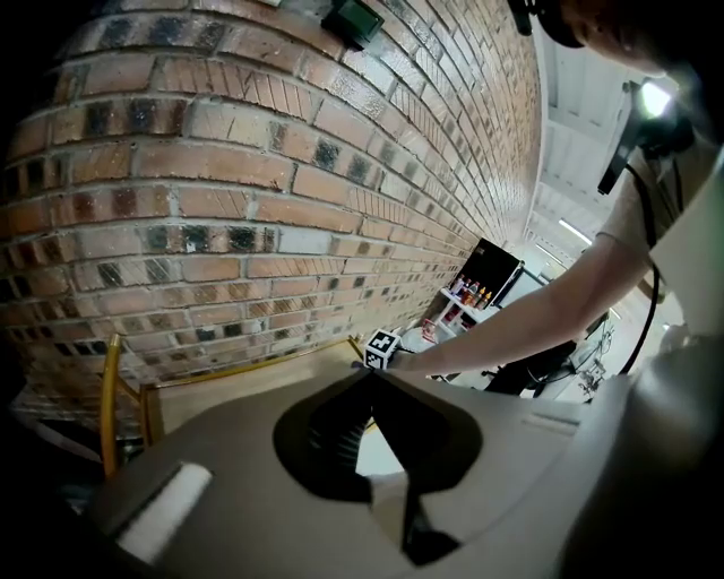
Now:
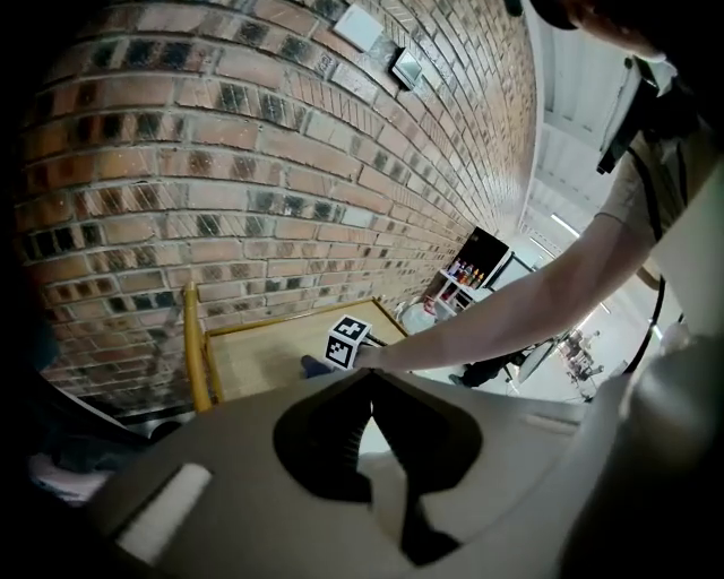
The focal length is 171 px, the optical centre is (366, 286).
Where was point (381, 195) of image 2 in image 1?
[339, 206]
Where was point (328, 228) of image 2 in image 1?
[261, 262]
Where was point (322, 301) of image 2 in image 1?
[283, 343]
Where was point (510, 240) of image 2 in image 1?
[517, 250]
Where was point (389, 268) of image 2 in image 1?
[372, 297]
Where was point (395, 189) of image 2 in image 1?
[361, 196]
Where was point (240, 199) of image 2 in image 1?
[131, 241]
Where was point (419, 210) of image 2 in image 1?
[404, 224]
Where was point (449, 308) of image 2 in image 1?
[451, 331]
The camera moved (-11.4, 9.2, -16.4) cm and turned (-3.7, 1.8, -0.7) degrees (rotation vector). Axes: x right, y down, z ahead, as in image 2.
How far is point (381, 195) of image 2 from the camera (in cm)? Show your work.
Same point in image 1: (339, 206)
Lens distortion: too large to triangulate
Estimated depth: about 49.3 cm
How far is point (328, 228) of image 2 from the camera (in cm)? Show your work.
Same point in image 1: (261, 262)
Lens distortion: too large to triangulate
Estimated depth: about 46.3 cm
